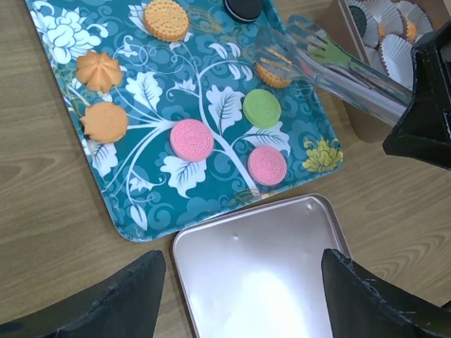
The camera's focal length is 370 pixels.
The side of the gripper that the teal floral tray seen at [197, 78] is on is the left.
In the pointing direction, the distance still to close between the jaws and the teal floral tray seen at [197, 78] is 28.5cm.
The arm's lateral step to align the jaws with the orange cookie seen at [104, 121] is 12.6cm to the left.
